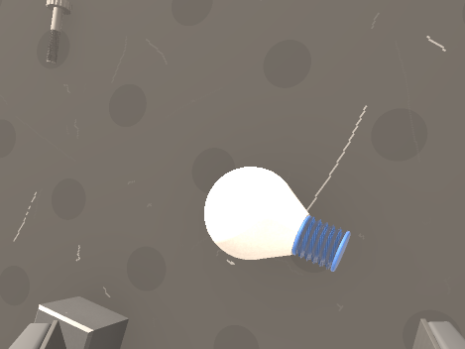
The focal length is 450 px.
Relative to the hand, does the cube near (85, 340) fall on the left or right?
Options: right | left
left
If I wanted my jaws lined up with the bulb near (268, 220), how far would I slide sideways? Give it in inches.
right 0.4in
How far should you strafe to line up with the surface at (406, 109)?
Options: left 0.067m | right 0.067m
right 0.067m
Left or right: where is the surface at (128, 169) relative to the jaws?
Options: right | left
left
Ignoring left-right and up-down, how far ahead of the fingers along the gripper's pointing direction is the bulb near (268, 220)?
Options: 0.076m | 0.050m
0.050m
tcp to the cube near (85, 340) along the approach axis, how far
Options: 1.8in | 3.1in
1.8in
